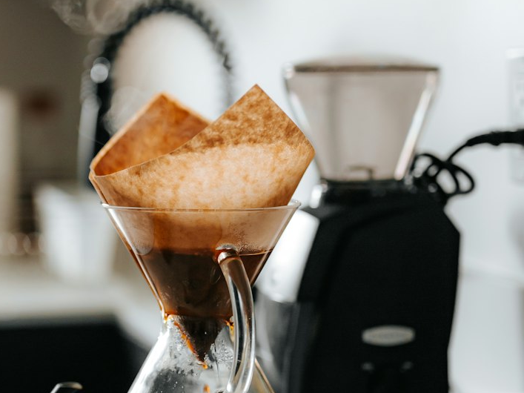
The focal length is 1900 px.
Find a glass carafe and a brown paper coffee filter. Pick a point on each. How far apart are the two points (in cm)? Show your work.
Glass carafe: at (201, 377), depth ≈ 129.4 cm
Brown paper coffee filter: at (206, 159), depth ≈ 127.6 cm
Gap across the image ≈ 14.9 cm
Depth gap = 129.4 − 127.6 = 1.8 cm
Distance = √(gap across the image² + depth gap²) = √(14.9² + 1.8²) = 15.0 cm
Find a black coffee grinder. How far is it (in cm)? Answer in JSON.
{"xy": [366, 275], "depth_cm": 151.9}
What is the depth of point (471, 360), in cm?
172.0
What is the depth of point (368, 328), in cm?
152.3
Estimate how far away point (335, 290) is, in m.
1.51
